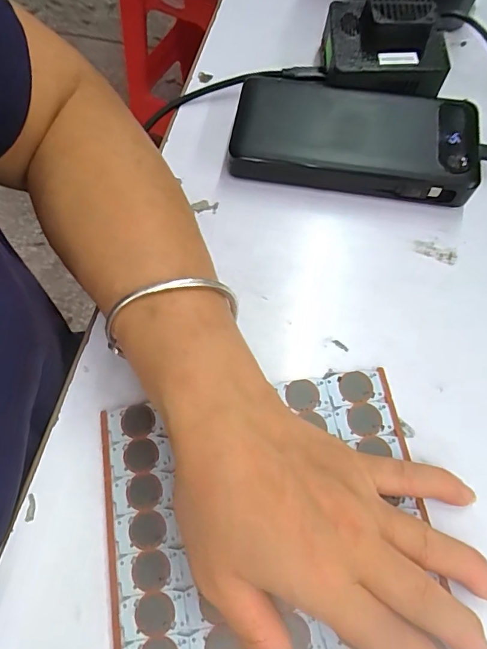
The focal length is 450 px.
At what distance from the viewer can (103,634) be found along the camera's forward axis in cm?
20.5

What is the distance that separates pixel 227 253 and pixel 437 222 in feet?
0.458

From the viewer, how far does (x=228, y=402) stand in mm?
193

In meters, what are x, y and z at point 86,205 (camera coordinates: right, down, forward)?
(-0.078, -0.059, 0.220)

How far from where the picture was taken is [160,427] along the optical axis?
241 mm

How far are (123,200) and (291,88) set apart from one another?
0.163m

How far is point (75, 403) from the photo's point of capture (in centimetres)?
24.6

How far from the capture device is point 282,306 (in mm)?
277

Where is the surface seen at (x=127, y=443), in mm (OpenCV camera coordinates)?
(-62, 64, 237)

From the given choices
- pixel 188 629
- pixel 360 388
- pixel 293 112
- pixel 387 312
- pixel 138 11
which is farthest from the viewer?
pixel 138 11

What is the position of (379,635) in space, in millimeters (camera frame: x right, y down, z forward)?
(56, 129, 188)

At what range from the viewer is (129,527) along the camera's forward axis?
22.1cm

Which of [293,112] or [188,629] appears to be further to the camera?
[293,112]

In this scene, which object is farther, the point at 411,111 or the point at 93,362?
the point at 411,111

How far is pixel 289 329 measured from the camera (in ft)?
0.891

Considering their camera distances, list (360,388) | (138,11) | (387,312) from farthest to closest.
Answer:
(138,11) > (387,312) > (360,388)

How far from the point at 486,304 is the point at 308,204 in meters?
0.129

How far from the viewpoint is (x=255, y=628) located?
0.614 feet

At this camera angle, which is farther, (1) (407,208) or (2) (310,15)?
(2) (310,15)

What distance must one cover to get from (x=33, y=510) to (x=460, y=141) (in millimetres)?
336

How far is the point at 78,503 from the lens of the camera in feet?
0.739

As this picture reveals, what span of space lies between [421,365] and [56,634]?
235 millimetres

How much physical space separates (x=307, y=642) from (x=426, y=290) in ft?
0.670
